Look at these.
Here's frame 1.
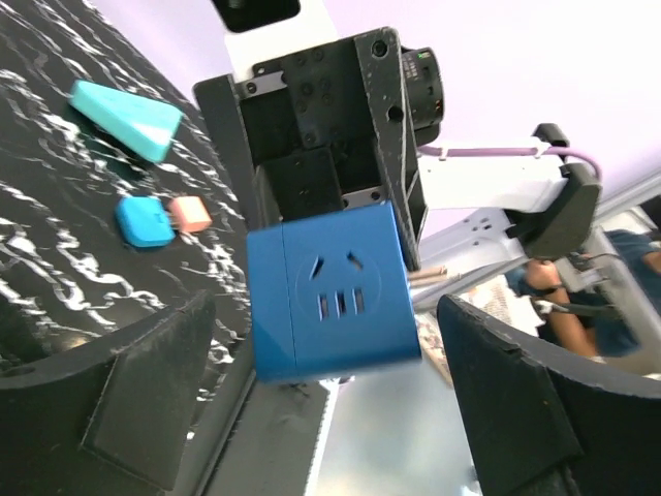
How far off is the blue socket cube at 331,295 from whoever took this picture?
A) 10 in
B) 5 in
B
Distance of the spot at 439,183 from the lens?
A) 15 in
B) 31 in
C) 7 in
A
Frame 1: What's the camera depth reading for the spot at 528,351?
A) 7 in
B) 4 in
B
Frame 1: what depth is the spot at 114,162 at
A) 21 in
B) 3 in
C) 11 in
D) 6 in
A
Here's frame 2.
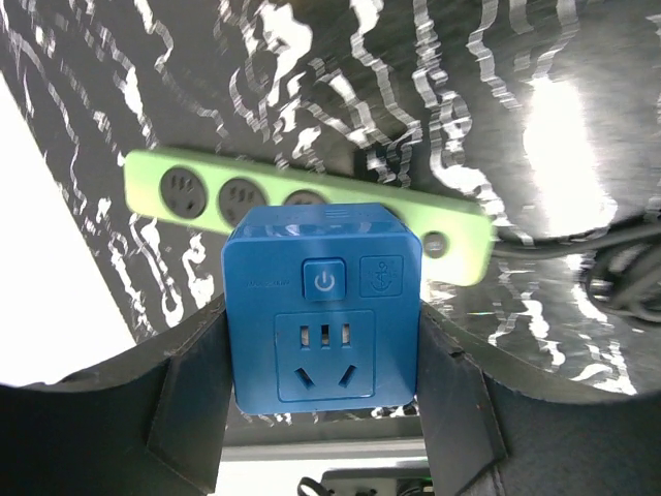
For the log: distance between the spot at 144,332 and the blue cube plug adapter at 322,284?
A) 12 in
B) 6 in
A
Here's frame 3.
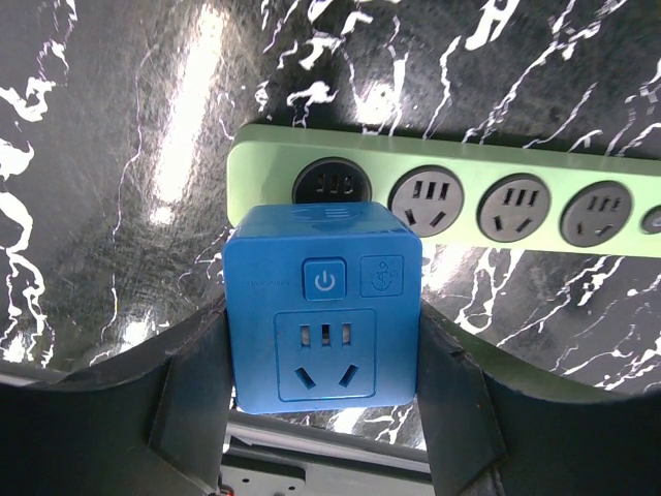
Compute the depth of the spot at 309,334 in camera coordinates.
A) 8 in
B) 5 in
B
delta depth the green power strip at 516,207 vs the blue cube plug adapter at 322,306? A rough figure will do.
3 in
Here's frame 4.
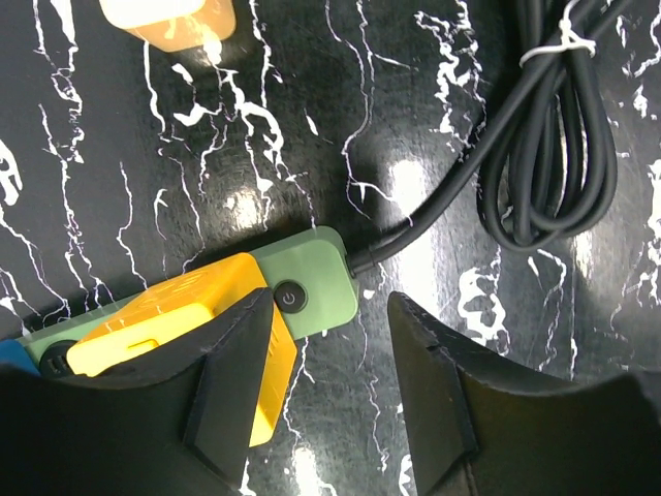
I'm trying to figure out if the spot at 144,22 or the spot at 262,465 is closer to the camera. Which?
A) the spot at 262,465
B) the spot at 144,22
B
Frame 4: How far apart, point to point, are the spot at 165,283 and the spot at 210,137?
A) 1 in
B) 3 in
B
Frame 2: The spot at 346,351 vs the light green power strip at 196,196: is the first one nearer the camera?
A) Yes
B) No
A
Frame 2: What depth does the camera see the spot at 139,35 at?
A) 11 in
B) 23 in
A
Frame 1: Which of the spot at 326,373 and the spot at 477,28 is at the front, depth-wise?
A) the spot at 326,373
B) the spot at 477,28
A
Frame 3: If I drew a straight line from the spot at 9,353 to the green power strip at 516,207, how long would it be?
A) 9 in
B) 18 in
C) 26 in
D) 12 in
D
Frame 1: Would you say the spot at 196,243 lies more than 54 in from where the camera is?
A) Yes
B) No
B
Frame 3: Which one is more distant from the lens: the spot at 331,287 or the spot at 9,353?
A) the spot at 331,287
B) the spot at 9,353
B
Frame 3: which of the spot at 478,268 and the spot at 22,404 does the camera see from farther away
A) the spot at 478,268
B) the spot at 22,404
A
